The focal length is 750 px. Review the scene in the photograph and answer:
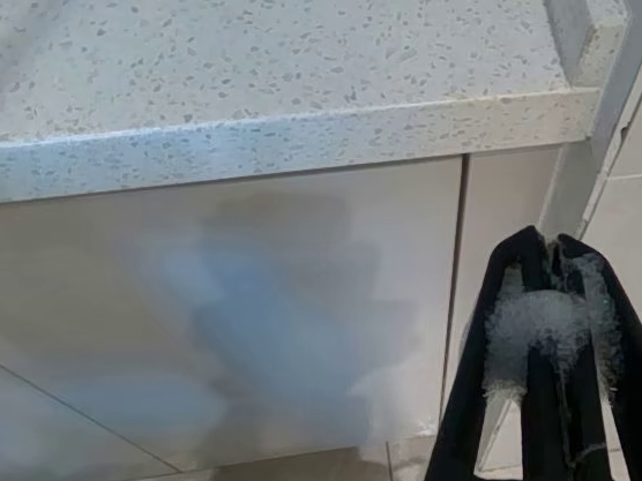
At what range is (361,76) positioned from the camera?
0.307 meters

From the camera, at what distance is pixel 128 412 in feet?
2.306

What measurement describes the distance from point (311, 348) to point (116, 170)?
298mm

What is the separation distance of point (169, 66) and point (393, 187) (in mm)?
118

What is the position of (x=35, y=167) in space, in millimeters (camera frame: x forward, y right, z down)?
(324, -109, -28)

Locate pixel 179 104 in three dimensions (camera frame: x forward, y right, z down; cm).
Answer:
(31.2, -5.3, -5.3)

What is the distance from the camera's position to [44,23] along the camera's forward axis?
0.341m

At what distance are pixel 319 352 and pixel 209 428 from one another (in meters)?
0.237

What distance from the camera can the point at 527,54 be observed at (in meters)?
0.302

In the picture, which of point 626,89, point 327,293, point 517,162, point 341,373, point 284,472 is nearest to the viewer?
point 626,89

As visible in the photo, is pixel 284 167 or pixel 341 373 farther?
pixel 341 373

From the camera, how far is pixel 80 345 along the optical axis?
0.544m

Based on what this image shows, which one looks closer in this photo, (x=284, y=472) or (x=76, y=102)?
(x=76, y=102)

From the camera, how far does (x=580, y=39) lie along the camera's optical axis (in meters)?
0.274

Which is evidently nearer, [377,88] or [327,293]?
[377,88]

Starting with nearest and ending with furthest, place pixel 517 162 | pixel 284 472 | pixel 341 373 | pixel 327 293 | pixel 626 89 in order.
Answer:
pixel 626 89, pixel 517 162, pixel 327 293, pixel 341 373, pixel 284 472

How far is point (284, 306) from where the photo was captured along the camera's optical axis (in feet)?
1.671

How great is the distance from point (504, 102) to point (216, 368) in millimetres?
390

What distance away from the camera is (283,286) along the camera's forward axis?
48.2cm

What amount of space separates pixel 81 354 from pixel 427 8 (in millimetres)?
365

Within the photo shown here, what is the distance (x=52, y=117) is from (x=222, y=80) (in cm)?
6.6

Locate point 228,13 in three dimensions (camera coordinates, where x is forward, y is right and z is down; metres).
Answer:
(0.332, -0.036, -0.095)

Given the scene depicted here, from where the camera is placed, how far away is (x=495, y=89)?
0.296 metres
